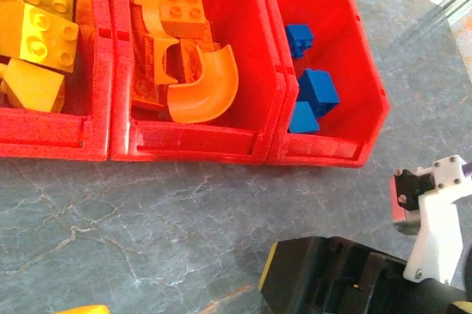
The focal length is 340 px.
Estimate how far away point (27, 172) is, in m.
0.220
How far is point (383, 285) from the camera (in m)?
0.187
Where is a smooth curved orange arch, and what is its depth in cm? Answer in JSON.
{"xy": [200, 101], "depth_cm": 26.7}
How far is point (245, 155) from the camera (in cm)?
27.2
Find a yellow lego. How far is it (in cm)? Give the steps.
Location: (37, 36)
Endpoints: (30, 61), (43, 10)
Span in pixels = sqrt((43 - 30)^2 + (61 - 10)^2) = 53 px
True span ≈ 3.1 cm
Distance = focal length * true span / span in pixels = 340 * 3.1 / 53 = 19.9 cm
